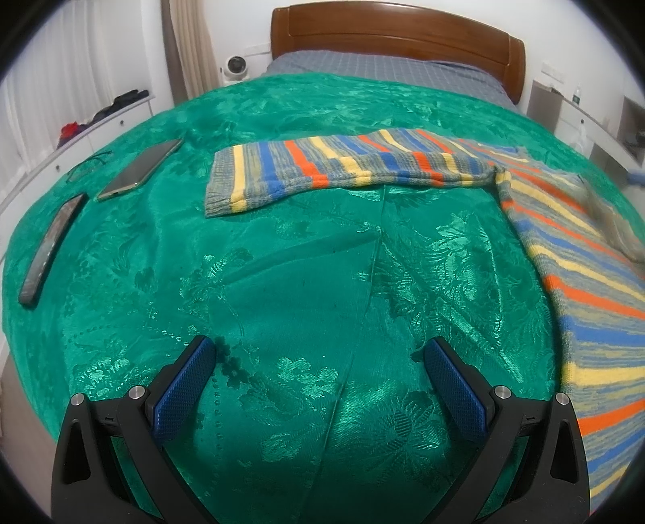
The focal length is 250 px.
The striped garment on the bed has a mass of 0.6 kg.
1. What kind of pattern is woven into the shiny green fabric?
It has a pattern of flowers and leaves.
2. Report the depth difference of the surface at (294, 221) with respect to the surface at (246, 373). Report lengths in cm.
Around 5.5 cm deeper.
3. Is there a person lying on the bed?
No, nobody is there.
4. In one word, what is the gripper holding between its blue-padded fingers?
Nothing
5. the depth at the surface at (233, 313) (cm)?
Approximately 10.4 cm.
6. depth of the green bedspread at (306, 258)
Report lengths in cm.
About 12.3 cm.
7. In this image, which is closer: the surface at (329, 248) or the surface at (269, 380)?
The surface at (269, 380) is in front.
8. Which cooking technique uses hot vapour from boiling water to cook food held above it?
The technique is called steaming.
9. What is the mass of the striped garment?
The striped garment has a mass of 0.6 kg.
